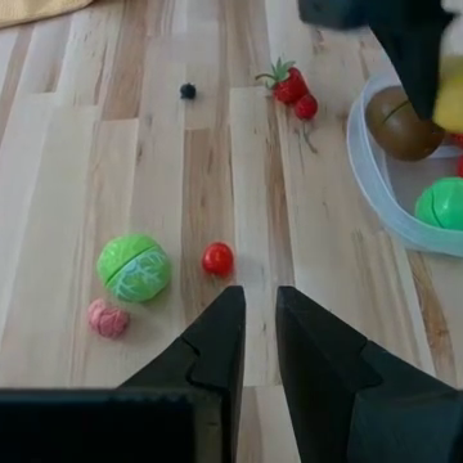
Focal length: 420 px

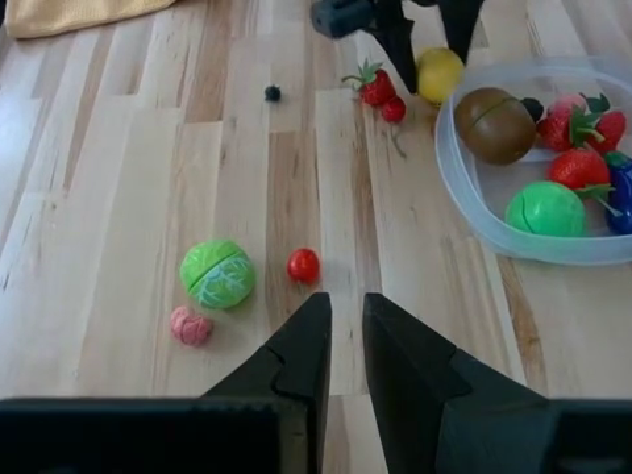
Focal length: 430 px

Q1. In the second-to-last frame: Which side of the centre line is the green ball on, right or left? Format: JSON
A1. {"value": "left"}

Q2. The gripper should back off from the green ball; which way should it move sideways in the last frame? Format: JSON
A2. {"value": "left"}

